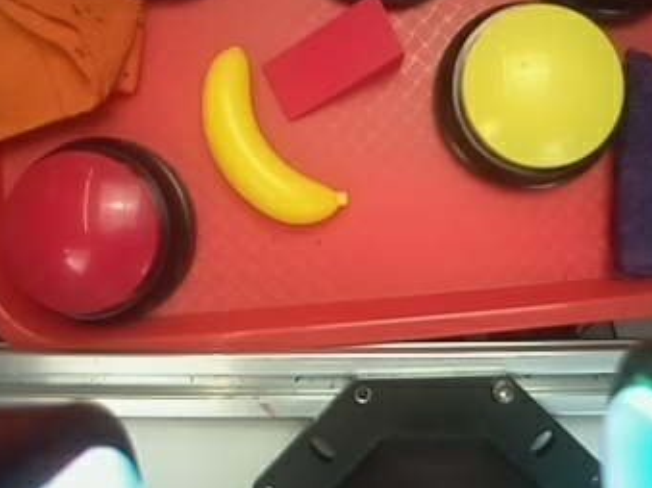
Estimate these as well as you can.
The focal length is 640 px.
(1) Estimate how far from the lens the red tray at (374, 268) is. Give it in meters.
Solution: 0.308
(2) Point to a yellow button.
Solution: (539, 89)
(3) What is the depth value of point (79, 225)? Give it in meters.
Solution: 0.277
(4) Camera distance of point (45, 106)? Give it in meters.
Solution: 0.293
(5) Estimate the distance from the camera to the glossy curved yellow banana. Give it in meters.
Solution: 0.290
